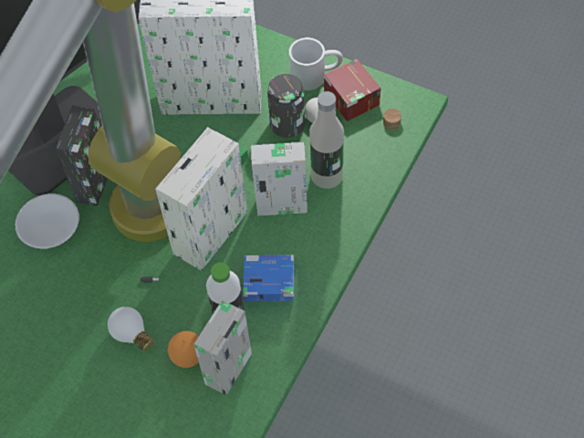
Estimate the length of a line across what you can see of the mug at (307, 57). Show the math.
Real size ≈ 8.5 cm
Opposite edges: (292, 44), (324, 73)
Size in pixels = √((324 − 292)² + (73 − 44)²) = 43 px
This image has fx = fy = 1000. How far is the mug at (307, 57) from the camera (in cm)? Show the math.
Depth = focal length × real size ÷ size in pixels = 1000 × 8.5 ÷ 43 = 197.7 cm
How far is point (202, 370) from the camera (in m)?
1.619
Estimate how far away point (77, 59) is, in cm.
182.9
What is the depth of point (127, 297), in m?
1.760
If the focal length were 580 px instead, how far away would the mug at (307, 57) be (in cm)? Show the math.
Depth = focal length × real size ÷ size in pixels = 580 × 8.5 ÷ 43 = 114.7 cm
